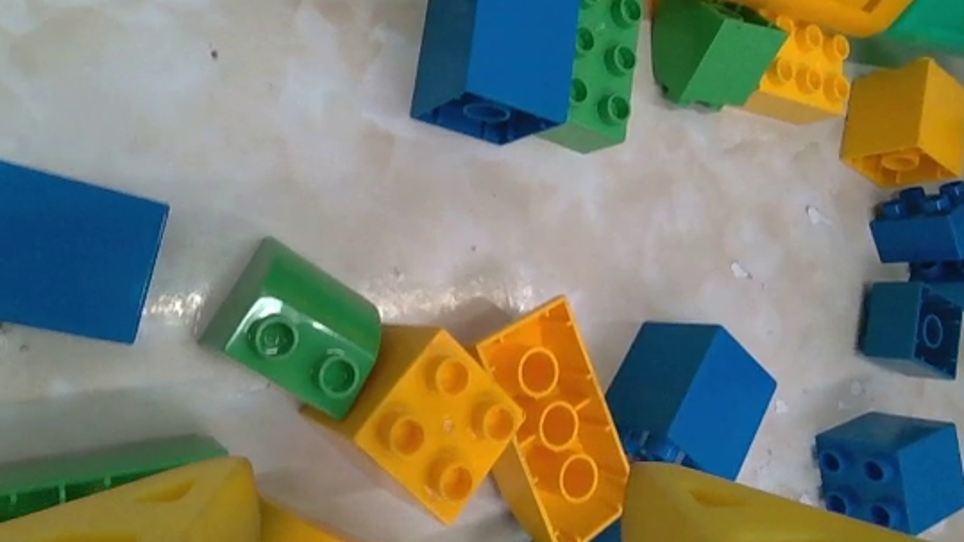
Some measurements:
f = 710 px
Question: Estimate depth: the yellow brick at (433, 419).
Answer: 6.1 inches

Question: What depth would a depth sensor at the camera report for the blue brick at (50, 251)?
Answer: 5.6 inches

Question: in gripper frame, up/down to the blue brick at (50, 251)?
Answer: up by 0.3 inches

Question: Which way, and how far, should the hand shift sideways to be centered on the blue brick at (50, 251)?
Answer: left by 3.2 inches

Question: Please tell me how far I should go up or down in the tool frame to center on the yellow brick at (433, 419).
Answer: down by 1.2 inches

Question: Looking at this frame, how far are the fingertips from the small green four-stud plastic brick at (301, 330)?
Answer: 2.6 inches

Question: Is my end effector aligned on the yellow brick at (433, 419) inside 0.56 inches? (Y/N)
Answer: N

